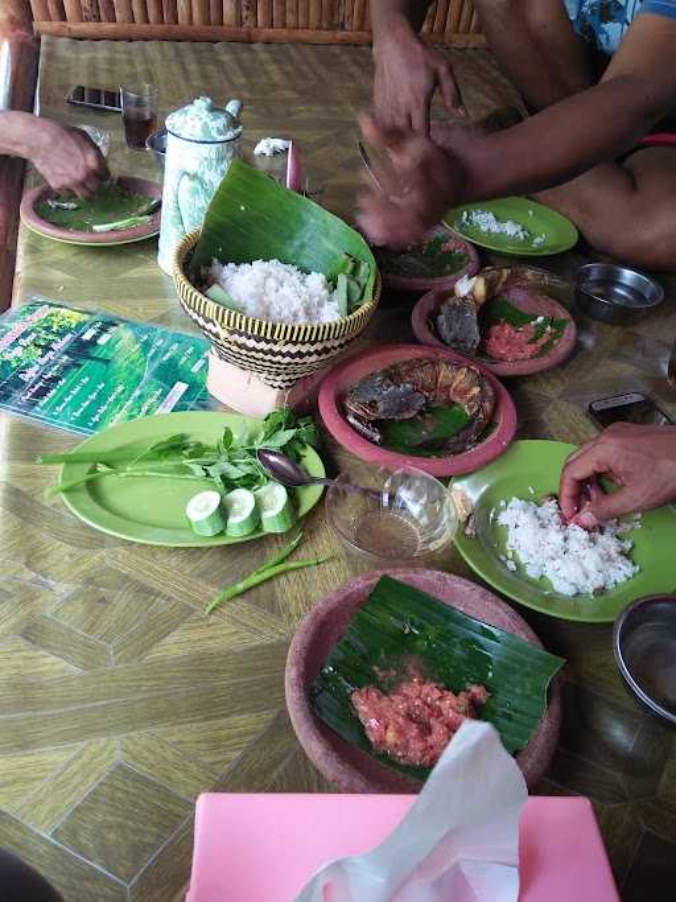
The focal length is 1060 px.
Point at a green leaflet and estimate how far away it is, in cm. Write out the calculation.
Position in the image: (442, 660)
Edges: (332, 653), (551, 679)
Apparent size = √((551 − 332)² + (679 − 653)²) = 221 px
Real size ≈ 15.8 cm
Distance = focal length × real size / apparent size = 1060 × 15.8 / 221 = 75.8 cm
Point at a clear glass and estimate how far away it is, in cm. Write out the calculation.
Position in the image: (392, 517)
Edges: (326, 498), (454, 534)
Apparent size = √((454 − 326)² + (534 − 498)²) = 133 px
Real size ≈ 11.0 cm
Distance = focal length × real size / apparent size = 1060 × 11.0 / 133 = 87.7 cm
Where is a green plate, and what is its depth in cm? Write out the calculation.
Position in the image: (161, 495)
Edges: (64, 495), (322, 464)
Apparent size = √((322 − 64)² + (495 − 464)²) = 260 px
Real size ≈ 21.2 cm
Distance = focal length × real size / apparent size = 1060 × 21.2 / 260 = 86.4 cm
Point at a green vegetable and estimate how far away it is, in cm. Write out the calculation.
Position in the image: (198, 456)
Edges: (37, 461), (317, 440)
Apparent size = √((317 − 37)² + (461 − 440)²) = 281 px
Real size ≈ 23.3 cm
Distance = focal length × real size / apparent size = 1060 × 23.3 / 281 = 87.9 cm
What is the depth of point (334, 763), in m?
0.701
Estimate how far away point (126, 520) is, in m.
0.842
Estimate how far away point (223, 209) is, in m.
0.988
